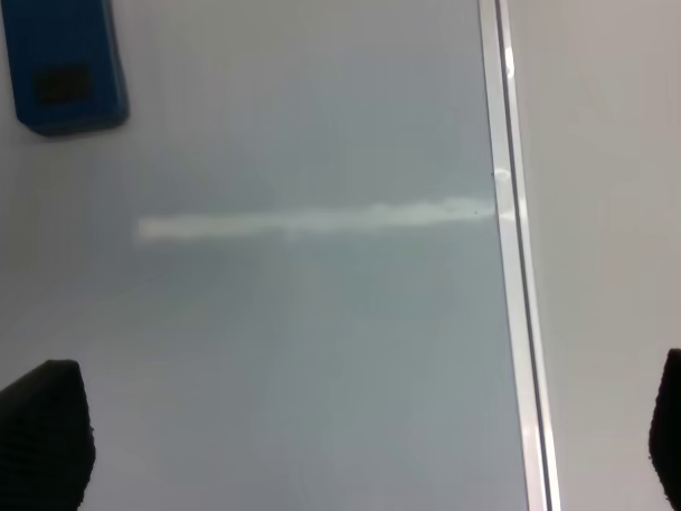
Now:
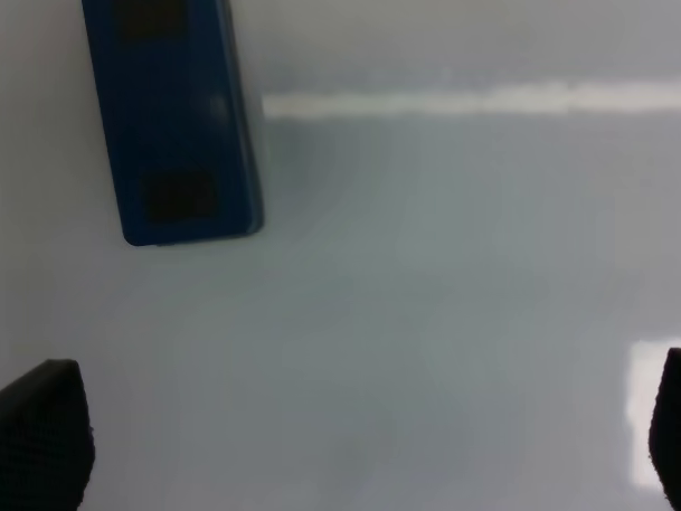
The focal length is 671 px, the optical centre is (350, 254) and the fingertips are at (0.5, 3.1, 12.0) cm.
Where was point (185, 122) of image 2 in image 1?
[70, 35]
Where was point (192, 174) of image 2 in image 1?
[74, 70]
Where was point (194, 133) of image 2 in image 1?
[77, 43]
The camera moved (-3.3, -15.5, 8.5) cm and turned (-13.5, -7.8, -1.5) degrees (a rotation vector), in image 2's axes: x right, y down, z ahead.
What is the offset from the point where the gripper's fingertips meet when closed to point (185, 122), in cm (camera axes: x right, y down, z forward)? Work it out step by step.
In image 1: (70, 35)
Lens distortion: small
Corrected for the turn = (70, 35) rotated by (13.5, 7.8, 1.5) degrees = (156, -149)
Shift in y = -149 - 122 = -271 px
Pixels from centre = -149 - 254 = -403 px
Depth = (focal length × move down - pixels from centre × move ahead) / shift = (671 × (-15.5) - (-403) × 8.5) / (-271) = (-10400.5 - (-3425.5)) / (-271) = -6975 / (-271) = 25.7 cm
Right of the camera = (x - centre x) × depth / focal length = (185 - 350) × 25.7 / 671 = -6.3 cm
Down from the camera = (y - centre y) × depth / focal length = (122 - 254) × 25.7 / 671 = -5.1 cm
From the fingertips = (right, down, depth) - fingertips = (-6.3, -5.1, 25.7) - (0.5, 3.1, 12.0) = (-6.8, -8.2, 13.7) cm
Between the fingers? no
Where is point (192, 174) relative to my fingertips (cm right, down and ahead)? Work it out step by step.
In image 1: (74, 70)
Lens distortion: small
Corrected for the turn = (74, 70) rotated by (13.5, 7.8, 1.5) degrees = (162, -108)
Shift in y = -108 - 174 = -282 px
Pixels from centre = -108 - 254 = -362 px
Depth = (focal length × move down - pixels from centre × move ahead) / shift = (671 × (-15.5) - (-362) × 8.5) / (-282) = (-10400.5 - (-3077)) / (-282) = -7323.5 / (-282) = 26.0 cm
Right of the camera = (x - centre x) × depth / focal length = (192 - 350) × 26.0 / 671 = -6.1 cm
Down from the camera = (y - centre y) × depth / focal length = (174 - 254) × 26.0 / 671 = -3.1 cm
From the fingertips = (right, down, depth) - fingertips = (-6.1, -3.1, 26.0) - (0.5, 3.1, 12.0) = (-6.6, -6.2, 14.0) cm
Between the fingers? no
